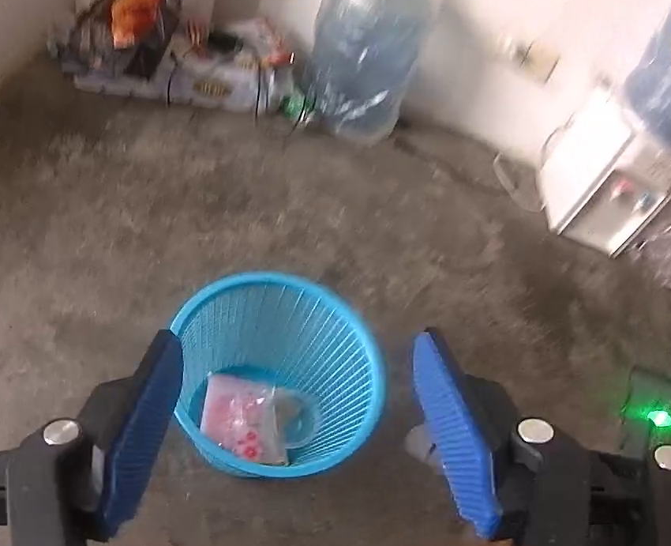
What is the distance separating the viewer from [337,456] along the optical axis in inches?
19.66

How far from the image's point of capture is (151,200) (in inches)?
34.25

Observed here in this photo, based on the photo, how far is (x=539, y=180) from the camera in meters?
1.341

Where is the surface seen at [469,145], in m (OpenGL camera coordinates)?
(0.392, 0.360, -1.336)

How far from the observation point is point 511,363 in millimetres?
919

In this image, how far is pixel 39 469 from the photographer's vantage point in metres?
0.064

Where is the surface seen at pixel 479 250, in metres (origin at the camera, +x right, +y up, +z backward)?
(0.330, 0.046, -1.078)

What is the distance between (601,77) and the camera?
1.129 m

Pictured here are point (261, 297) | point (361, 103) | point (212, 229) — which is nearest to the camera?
point (261, 297)

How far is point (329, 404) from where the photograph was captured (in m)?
0.657

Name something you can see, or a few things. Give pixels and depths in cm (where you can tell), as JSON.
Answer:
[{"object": "blue basket", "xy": [354, 349], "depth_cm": 60.9}, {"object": "clear wrapper", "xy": [247, 416]}, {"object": "concrete floor", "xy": [61, 270], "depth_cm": 72.5}]

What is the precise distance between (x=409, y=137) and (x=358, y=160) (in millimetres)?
214

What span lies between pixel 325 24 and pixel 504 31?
0.491 meters

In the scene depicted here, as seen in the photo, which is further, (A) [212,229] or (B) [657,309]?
(B) [657,309]

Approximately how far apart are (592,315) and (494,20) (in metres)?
0.793

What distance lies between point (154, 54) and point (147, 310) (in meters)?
0.570

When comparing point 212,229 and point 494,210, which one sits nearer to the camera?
point 212,229

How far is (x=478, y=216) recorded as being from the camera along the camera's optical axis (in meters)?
1.148
